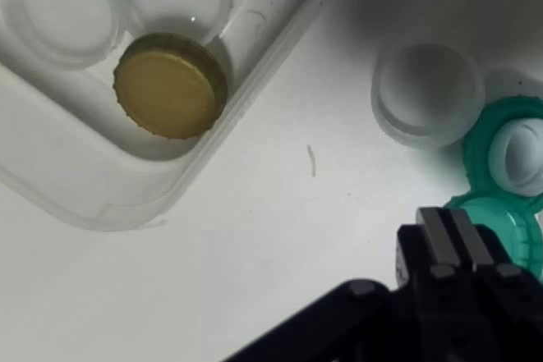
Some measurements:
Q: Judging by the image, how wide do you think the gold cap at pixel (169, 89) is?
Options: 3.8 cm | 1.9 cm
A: 3.8 cm
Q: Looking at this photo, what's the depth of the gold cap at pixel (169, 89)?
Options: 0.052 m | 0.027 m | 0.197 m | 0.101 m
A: 0.197 m
